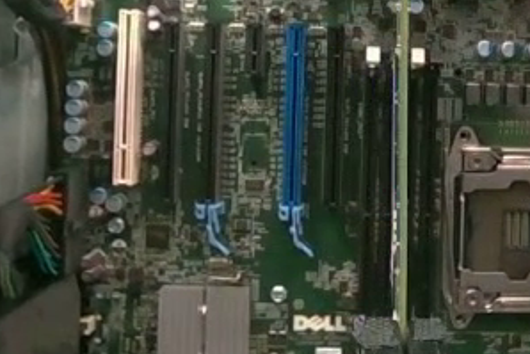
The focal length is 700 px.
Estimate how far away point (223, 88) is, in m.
0.354
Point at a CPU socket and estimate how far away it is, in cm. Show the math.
Location: (516, 223)
Edge pixels: (517, 148), (517, 312)
Apparent size = 312 - 148 = 164 px
Physical size ≈ 8.3 cm
Distance = focal length × physical size / apparent size = 700 × 8.3 / 164 = 35.4 cm
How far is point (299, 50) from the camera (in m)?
0.349
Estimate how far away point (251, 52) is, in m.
0.349
